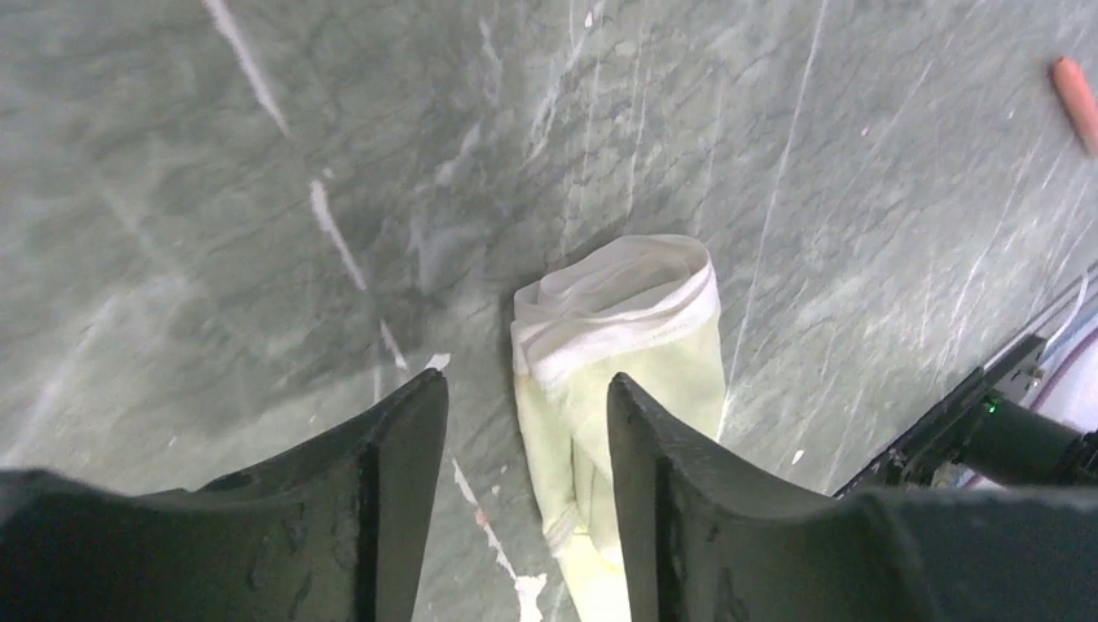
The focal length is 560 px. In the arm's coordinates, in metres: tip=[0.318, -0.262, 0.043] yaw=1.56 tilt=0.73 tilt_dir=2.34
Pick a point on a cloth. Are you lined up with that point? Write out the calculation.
Cloth: at (619, 314)
Spot straight below the gripper: (477, 340)
Error right in the image ≈ 0.038 m
Error up in the image ≈ 0.008 m
Image right, in the arm's axes = (cos(yaw), sin(yaw)) = (cos(1.56), sin(1.56)) = (0.011, 1.000)
Image up, in the arm's axes = (-sin(yaw), cos(yaw)) = (-1.000, 0.011)
Move = error right × image right + error up × image up = 0.038 × (0.011, 1.000) + 0.008 × (-1.000, 0.011) = (-0.008, 0.038) m
Target = tip + move = (0.318, -0.262) + (-0.008, 0.038) = (0.310, -0.224) m
Length of the move = √((-0.008)² + 0.038²) = 0.039 m
Lined up (within 0.02 m)? 0.039 ≥ 0.02, so no
